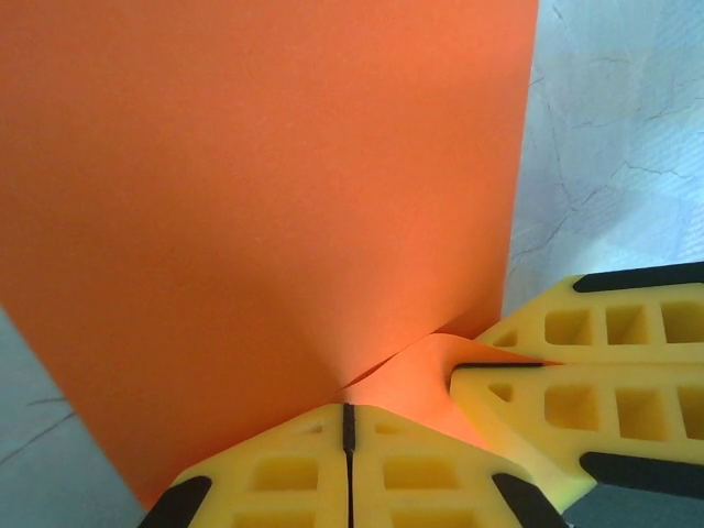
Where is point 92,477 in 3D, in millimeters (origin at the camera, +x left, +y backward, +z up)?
(37, -62, -31)

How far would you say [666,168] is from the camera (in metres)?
0.181

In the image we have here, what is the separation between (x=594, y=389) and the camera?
91 millimetres

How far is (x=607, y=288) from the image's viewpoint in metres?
0.105

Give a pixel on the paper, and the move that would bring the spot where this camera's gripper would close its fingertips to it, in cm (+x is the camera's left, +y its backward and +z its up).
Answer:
[276,198], offset (1.1, 2.6, 4.5)

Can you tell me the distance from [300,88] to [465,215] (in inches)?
2.05

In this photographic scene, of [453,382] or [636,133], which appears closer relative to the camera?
[453,382]

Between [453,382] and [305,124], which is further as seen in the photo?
[453,382]

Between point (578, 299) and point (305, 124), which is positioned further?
point (578, 299)

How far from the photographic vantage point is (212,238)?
0.203 ft

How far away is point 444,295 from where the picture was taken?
105 millimetres

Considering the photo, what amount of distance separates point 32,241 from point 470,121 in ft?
0.258

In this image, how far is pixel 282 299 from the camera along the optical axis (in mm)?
74

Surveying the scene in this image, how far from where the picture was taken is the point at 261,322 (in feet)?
0.237

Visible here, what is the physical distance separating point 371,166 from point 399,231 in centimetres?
1.6

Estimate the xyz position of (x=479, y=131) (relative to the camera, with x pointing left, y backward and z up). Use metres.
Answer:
(-0.029, -0.092, 0.029)

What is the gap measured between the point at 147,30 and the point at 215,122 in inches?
0.50

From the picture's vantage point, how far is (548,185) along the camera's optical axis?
0.393 feet
